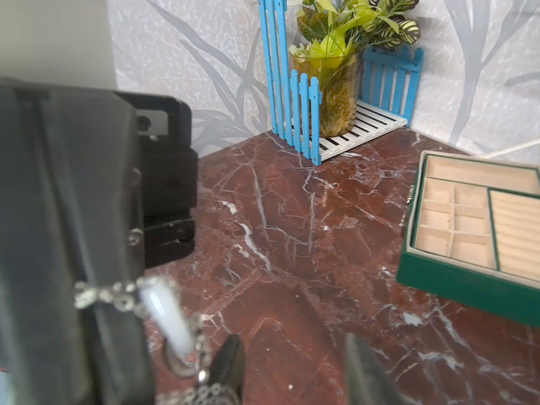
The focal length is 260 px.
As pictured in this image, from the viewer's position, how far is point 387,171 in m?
0.507

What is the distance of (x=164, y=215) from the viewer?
0.123m

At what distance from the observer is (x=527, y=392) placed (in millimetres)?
230

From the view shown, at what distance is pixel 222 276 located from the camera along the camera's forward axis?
0.393 meters

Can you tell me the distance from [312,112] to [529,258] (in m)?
0.385

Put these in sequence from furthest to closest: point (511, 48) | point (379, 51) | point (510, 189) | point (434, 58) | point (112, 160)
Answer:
point (379, 51) → point (434, 58) → point (511, 48) → point (510, 189) → point (112, 160)

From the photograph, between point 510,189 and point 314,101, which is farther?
point 314,101

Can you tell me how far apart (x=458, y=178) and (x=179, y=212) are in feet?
1.398

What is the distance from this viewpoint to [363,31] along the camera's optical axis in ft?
1.645

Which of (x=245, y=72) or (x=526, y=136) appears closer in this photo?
(x=526, y=136)

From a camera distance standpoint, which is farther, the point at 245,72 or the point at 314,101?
the point at 245,72

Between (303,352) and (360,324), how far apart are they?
7.5 centimetres

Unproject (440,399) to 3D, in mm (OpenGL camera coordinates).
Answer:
(167, -180, -240)

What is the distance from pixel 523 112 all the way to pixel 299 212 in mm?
451

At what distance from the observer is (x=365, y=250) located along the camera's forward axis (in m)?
0.380

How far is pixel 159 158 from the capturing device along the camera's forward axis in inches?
4.60

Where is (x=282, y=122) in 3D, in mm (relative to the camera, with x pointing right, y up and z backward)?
(33, 185, -638)

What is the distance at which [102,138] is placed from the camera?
72mm

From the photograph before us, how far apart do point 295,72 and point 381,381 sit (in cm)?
52.7

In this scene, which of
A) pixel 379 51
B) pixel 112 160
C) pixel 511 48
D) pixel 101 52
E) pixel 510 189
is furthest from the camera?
pixel 379 51

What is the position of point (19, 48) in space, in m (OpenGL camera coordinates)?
(-0.079, 0.046, -0.089)

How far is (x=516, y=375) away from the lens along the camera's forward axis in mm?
241

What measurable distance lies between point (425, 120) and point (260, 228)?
1.621 ft
